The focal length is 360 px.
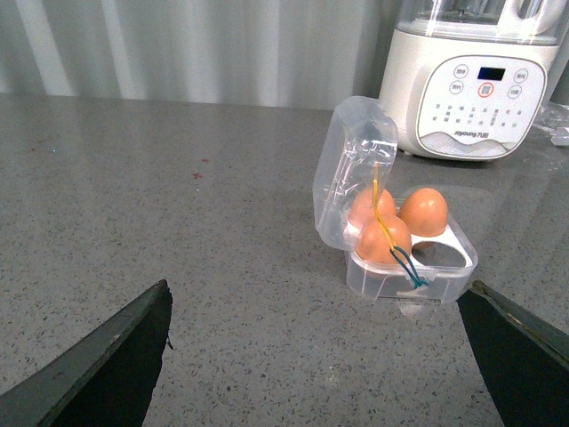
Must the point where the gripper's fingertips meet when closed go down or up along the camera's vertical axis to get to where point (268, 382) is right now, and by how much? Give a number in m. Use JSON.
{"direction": "down", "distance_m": 0.078}

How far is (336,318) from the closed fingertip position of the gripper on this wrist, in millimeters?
168

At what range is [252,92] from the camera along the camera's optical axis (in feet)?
2.356

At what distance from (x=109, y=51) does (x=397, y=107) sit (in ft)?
1.833

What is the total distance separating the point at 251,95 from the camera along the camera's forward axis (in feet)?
2.365

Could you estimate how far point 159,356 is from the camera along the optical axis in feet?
0.302

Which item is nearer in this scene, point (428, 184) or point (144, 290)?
point (144, 290)

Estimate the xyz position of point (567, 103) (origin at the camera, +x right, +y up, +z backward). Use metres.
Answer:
(0.525, 0.213, -0.652)

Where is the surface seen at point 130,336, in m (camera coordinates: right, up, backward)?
(-0.034, -0.026, -0.077)

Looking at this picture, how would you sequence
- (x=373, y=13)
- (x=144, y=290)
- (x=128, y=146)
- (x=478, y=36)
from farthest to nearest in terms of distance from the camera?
(x=373, y=13) → (x=128, y=146) → (x=478, y=36) → (x=144, y=290)

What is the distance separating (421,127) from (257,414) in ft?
1.362

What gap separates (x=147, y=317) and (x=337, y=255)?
25.0 cm

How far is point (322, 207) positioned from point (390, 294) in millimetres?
92

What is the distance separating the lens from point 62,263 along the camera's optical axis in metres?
0.296

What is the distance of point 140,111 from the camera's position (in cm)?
67.8

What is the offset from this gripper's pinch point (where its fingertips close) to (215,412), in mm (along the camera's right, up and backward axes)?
(-47, -87, -96)

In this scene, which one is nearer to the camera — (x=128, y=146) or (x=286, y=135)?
(x=128, y=146)

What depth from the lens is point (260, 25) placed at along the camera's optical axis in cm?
66.0

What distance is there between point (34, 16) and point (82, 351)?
832 millimetres

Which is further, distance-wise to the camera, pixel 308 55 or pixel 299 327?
pixel 308 55

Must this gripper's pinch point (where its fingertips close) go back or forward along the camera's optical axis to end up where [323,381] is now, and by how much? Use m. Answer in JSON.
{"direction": "forward", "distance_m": 0.115}

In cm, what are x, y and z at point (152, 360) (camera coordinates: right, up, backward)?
(-3.3, -3.5, -8.8)

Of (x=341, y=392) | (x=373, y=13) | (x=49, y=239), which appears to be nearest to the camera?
(x=341, y=392)

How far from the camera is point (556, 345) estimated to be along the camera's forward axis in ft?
0.237

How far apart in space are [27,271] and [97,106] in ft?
1.669

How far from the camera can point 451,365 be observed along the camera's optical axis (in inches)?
9.07

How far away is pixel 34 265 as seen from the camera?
294 millimetres
